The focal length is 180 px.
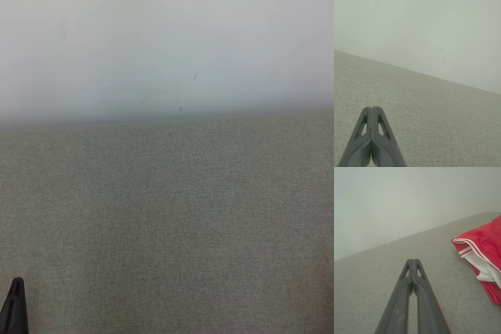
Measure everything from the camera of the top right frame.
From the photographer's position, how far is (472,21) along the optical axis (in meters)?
0.593

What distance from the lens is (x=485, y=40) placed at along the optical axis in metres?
0.635

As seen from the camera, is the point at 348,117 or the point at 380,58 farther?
the point at 380,58

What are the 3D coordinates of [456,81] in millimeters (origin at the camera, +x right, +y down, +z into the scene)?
(131, -6, 692)

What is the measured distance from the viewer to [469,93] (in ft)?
1.506

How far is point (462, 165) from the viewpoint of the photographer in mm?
243

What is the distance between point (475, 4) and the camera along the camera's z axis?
22.42 inches

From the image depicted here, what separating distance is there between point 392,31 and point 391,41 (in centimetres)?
3.3

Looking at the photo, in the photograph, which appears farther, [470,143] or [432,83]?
[432,83]

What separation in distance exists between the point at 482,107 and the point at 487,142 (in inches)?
4.58

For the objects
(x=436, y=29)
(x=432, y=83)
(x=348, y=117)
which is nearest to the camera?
(x=348, y=117)

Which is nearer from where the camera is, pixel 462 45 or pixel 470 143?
pixel 470 143

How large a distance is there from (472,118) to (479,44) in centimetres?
35.3

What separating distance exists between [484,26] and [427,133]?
1.510ft

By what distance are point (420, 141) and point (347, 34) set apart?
414mm

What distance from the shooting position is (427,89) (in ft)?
1.255

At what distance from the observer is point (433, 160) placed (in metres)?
0.226

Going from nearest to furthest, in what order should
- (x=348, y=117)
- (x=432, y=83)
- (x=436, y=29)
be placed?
(x=348, y=117)
(x=432, y=83)
(x=436, y=29)

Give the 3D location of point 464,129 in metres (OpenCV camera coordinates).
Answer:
(0.072, 0.072, 0.308)

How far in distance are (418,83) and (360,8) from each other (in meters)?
0.284

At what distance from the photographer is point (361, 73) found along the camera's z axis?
12.92 inches

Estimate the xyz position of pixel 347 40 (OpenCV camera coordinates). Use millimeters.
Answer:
(-211, -134, 527)

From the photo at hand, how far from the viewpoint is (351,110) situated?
0.759 ft
